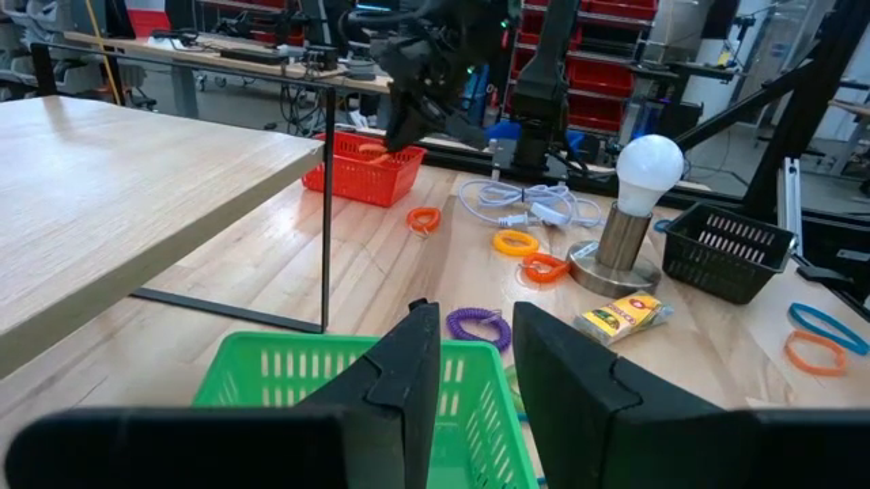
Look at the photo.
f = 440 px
> In the direction the gripper is pointing, how far off is the green basket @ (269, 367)? Measure in cm. Roughly is fine.
roughly 12 cm
> left or right for the green basket
left
> Is the yellow printed packet on the gripper's right or left side?
right
> What is the remaining forward travel for the fingers to reach the yellow printed packet? Measure in cm. Roughly is fine.
roughly 25 cm
> Give the up/down error between the gripper's forward axis and the green basket, measured in the wrist camera view. Measure in cm. Roughly is fine.
down 9 cm
